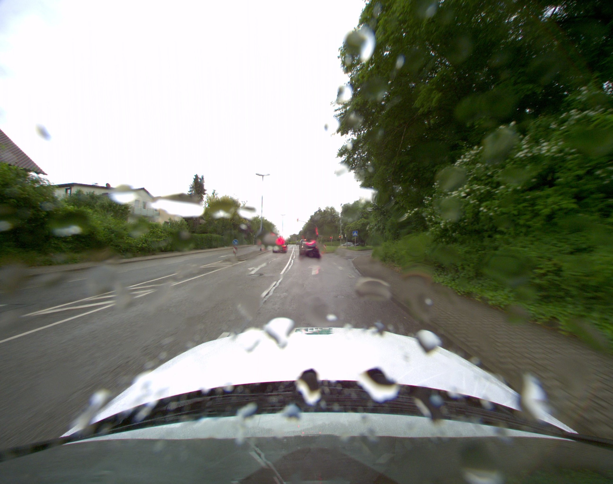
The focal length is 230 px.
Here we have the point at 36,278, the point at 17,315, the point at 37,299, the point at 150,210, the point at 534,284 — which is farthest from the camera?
the point at 150,210

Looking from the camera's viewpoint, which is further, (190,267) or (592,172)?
(190,267)

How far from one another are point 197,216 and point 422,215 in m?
46.8

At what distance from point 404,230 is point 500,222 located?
29.8ft

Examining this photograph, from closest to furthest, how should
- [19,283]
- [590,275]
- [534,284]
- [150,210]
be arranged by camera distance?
1. [590,275]
2. [534,284]
3. [19,283]
4. [150,210]

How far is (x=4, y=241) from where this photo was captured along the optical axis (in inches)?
473

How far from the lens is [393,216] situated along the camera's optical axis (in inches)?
584

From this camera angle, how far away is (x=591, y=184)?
14.5ft

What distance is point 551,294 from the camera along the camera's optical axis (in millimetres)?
4188

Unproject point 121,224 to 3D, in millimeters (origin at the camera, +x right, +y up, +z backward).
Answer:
(-17867, 1478, -21665)

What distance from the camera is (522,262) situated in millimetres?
4489

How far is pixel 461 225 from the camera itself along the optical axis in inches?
259

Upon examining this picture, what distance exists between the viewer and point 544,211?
14.7 feet

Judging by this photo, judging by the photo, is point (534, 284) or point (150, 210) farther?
point (150, 210)

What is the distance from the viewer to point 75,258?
14.4m

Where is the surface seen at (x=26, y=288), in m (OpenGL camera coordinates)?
(-9.61, -1.60, -7.75)

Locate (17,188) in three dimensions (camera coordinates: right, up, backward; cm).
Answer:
(-1350, 238, -1057)

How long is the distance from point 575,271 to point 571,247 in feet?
4.17

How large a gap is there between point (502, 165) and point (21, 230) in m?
22.3

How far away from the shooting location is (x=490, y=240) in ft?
20.3

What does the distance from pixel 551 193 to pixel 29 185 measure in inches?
772

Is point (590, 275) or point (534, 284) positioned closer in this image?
point (590, 275)

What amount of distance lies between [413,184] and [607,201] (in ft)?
28.9
